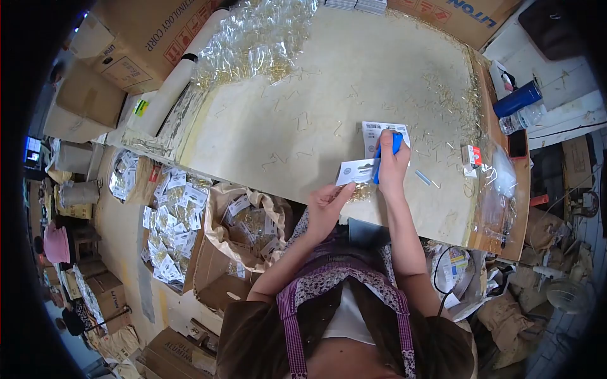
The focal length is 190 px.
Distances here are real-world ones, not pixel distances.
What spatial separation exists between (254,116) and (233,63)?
7.16 inches

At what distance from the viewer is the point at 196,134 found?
41.5 cm

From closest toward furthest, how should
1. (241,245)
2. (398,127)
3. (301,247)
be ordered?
(301,247) < (398,127) < (241,245)

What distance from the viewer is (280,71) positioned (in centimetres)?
41.2

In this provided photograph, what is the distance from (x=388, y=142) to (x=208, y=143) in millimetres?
406

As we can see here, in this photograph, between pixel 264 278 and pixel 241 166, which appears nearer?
pixel 264 278

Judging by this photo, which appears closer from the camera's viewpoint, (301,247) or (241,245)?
(301,247)

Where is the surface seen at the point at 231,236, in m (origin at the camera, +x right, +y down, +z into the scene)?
(-0.385, 0.188, 0.766)

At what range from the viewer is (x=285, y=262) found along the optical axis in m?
0.354

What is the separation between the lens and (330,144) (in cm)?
41.2

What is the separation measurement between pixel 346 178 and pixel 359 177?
0.029 m

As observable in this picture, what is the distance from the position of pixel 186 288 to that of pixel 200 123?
0.718 metres

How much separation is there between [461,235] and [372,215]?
261mm

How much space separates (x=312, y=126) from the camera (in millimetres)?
416

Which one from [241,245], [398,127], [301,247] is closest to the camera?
[301,247]

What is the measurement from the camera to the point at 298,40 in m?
0.392

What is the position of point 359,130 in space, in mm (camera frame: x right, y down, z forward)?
(89, -142, 414)

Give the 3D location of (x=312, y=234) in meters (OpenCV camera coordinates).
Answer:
(-0.014, 0.073, 0.337)

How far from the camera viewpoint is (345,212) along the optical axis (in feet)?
1.339

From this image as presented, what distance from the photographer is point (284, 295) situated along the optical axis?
0.296 m

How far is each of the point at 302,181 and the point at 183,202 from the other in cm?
55.5

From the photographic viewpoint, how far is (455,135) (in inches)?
16.32

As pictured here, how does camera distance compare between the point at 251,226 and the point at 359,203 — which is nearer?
the point at 359,203
